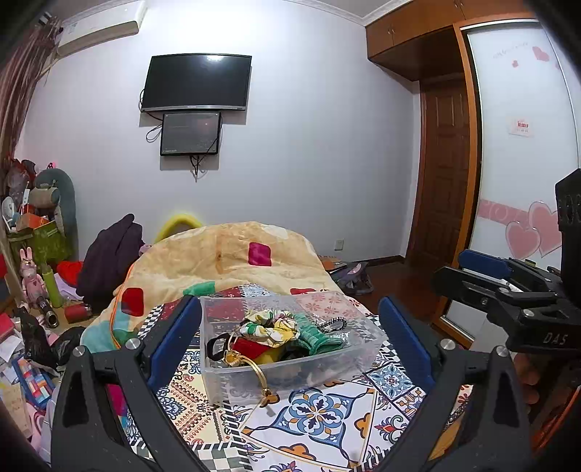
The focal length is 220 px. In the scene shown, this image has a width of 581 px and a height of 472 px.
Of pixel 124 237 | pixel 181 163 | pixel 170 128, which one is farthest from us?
pixel 181 163

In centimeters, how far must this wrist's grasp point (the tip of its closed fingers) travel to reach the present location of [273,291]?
52.5

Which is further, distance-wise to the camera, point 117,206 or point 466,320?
point 117,206

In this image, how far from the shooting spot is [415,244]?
6.768 feet

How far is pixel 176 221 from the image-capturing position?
1.396 metres

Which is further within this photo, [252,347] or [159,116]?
[159,116]

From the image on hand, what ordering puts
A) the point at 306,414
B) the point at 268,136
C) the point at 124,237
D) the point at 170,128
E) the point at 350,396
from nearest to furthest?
the point at 306,414 → the point at 350,396 → the point at 124,237 → the point at 170,128 → the point at 268,136

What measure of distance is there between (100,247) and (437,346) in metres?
0.976

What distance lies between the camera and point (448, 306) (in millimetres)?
1118

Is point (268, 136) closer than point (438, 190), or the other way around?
point (268, 136)

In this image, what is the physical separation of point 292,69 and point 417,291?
6.878 ft

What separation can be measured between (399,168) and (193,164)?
1.852m

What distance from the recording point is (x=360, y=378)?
28.1 centimetres

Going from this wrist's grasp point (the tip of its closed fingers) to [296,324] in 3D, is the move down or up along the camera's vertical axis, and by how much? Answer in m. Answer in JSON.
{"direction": "down", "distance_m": 0.081}

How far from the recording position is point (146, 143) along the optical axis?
1.186 m

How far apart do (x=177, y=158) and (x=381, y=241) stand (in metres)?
1.978

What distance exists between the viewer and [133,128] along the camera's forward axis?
111.4 cm

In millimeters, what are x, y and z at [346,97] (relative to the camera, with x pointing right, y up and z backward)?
(472, 1158, -1581)

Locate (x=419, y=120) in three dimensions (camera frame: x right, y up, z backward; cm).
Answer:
(135.2, 120.5, -184.2)

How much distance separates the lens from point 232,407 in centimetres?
21.3

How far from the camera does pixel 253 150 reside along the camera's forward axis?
147.3 centimetres

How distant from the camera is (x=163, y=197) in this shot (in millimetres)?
1342

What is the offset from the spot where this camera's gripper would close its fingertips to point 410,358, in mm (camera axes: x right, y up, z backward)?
(49, -16, 60)

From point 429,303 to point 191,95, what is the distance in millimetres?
2312

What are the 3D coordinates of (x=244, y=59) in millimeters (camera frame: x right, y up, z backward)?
(-317, 1206, -1166)

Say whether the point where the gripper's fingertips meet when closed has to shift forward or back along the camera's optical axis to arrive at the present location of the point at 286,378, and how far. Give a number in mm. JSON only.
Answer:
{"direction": "forward", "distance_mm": 105}

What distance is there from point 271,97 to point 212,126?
1.596 feet
